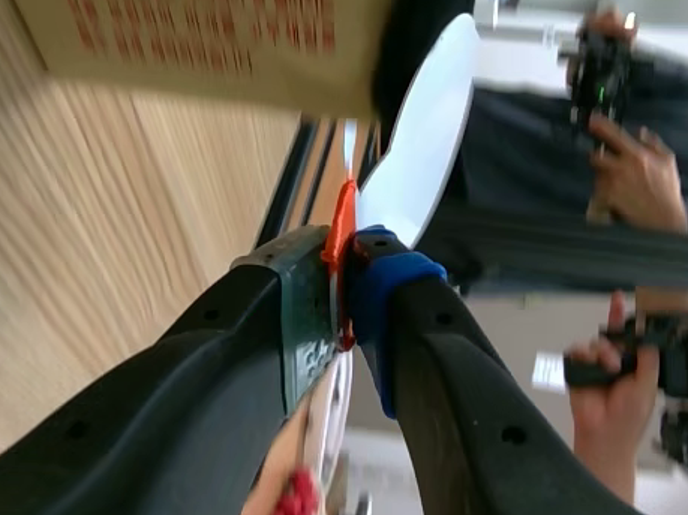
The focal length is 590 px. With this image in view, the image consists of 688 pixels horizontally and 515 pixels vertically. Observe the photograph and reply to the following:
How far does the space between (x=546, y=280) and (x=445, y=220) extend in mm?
173

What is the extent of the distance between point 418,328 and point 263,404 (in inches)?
1.15

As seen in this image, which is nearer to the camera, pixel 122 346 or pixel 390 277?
pixel 390 277

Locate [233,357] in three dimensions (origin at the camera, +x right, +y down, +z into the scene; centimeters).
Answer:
(-1.5, 1.3, 8.1)

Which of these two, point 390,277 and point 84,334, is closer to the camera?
point 390,277

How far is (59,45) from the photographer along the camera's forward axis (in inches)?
6.33

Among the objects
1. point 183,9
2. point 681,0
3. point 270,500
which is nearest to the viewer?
point 183,9

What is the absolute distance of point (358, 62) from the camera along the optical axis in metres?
0.14

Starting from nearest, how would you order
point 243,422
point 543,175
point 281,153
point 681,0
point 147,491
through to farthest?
point 147,491 → point 243,422 → point 281,153 → point 543,175 → point 681,0

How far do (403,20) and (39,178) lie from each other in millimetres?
117

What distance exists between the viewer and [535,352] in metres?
2.68

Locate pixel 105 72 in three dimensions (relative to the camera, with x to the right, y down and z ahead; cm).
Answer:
(-6.5, -5.1, 16.4)

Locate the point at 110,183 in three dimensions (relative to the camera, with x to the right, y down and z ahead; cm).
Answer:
(-8.1, -2.6, 21.1)

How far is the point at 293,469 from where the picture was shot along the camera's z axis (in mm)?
581

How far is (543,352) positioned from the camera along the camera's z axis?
267.1 centimetres

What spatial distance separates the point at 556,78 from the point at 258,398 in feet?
8.43

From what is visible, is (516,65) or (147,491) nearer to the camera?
(147,491)

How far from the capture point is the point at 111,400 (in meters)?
0.07

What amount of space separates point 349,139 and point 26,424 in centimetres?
49.0

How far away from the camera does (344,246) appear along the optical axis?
0.11m

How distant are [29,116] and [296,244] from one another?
0.348 ft

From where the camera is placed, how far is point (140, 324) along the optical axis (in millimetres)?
247

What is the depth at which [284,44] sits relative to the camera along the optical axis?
140mm
